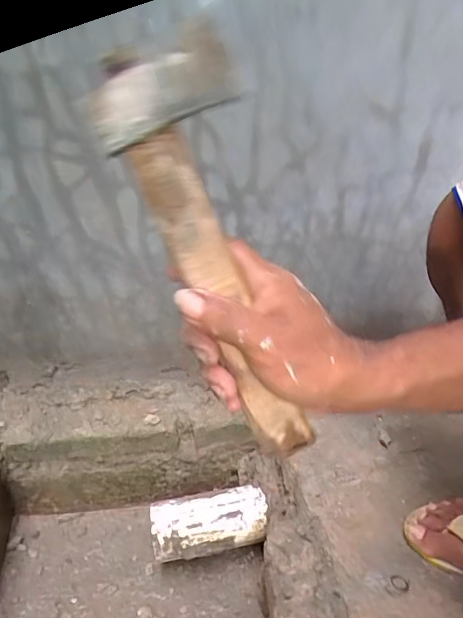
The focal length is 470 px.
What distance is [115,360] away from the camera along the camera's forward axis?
2.703ft

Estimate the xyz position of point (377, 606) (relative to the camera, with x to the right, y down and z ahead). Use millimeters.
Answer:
(163, 333, 530)

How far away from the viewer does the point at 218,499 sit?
0.764m

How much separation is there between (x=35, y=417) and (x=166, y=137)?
664mm

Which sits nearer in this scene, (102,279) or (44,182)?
(44,182)

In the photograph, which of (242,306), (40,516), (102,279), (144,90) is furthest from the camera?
(40,516)

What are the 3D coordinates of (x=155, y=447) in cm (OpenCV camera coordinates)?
(-13.2, 24.0, 82.2)

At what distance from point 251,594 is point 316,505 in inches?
9.01

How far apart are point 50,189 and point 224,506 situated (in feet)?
1.781

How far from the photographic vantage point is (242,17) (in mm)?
533

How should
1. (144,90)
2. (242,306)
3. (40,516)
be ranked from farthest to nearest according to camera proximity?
(40,516)
(242,306)
(144,90)

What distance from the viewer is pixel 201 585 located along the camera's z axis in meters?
0.763

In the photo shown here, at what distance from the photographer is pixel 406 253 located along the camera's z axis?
81.4cm

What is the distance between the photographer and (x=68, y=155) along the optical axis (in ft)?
2.018

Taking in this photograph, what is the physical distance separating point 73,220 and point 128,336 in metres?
0.226

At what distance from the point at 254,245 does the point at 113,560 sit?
578 mm

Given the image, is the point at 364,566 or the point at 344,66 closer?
the point at 364,566

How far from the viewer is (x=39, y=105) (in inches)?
22.48

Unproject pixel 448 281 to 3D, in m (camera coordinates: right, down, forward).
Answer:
(0.218, -0.028, 0.476)

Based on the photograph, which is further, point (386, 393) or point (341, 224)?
point (341, 224)

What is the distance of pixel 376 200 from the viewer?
762 millimetres

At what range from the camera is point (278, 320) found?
276 millimetres

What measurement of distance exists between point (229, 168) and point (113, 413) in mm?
453
